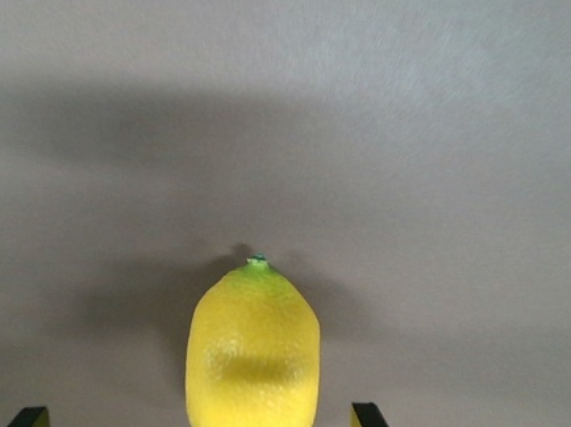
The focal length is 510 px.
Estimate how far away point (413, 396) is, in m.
0.259
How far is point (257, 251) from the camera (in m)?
0.245
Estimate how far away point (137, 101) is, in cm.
23.1
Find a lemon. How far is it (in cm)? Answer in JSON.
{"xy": [253, 342], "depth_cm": 19.9}
